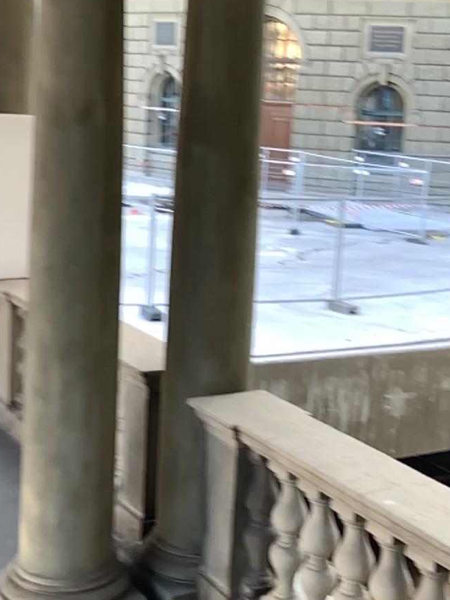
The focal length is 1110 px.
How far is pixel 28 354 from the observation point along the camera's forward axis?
4.70 meters

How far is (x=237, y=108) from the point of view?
4801mm

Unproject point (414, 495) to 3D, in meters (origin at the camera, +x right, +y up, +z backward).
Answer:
(0.65, -0.67, -3.83)

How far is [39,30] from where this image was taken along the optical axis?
4.44m

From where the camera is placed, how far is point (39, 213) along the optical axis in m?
4.56

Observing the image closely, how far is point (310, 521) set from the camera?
4.34 metres

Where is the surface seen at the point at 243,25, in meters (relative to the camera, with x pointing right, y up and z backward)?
(0.08, 1.18, -4.74)

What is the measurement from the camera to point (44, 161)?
4.50 metres

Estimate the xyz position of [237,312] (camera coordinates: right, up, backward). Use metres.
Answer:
(0.06, -0.06, -4.98)

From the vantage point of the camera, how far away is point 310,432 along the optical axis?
14.5 feet

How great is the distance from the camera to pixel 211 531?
4929 mm

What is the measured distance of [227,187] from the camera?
16.0 feet
